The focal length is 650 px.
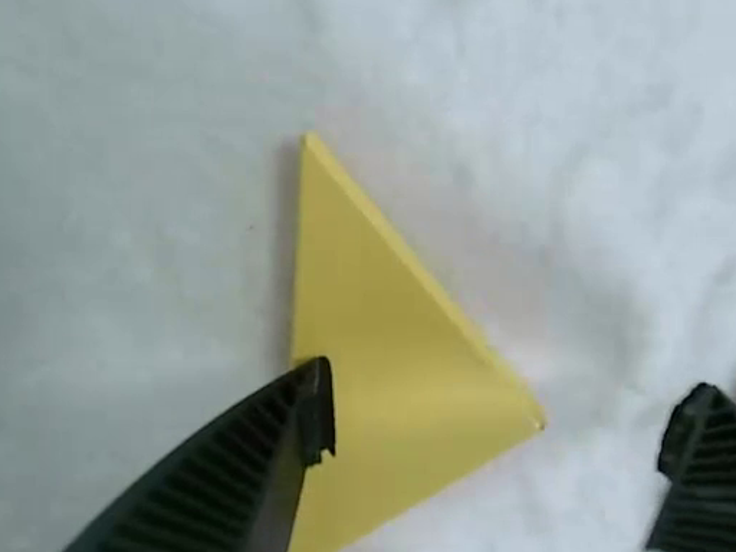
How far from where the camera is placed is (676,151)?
0.111 meters

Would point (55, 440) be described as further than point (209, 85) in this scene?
Yes

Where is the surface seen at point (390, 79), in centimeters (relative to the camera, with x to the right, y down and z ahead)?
(0.4, -3.3, 10.9)

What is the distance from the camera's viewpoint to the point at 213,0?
0.346ft

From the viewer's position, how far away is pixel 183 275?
0.124m

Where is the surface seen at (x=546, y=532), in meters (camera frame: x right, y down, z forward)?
(0.040, 0.058, 0.144)

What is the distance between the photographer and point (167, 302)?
126 mm

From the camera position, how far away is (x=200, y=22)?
0.107 m

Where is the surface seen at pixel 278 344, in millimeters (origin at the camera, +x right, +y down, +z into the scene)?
(-18, 14, 129)

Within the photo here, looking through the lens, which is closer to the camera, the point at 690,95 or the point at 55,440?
the point at 690,95

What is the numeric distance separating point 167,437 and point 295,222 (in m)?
0.057

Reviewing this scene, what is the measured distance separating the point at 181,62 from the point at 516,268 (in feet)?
0.225

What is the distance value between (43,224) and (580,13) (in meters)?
0.100

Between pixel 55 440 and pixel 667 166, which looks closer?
pixel 667 166

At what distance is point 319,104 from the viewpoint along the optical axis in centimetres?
11.1

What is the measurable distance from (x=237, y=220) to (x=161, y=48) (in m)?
0.031

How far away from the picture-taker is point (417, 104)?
11.0 centimetres

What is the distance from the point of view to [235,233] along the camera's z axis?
0.395ft

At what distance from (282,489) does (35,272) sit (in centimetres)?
6.5

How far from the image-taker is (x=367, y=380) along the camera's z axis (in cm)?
12.5

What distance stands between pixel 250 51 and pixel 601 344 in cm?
8.4
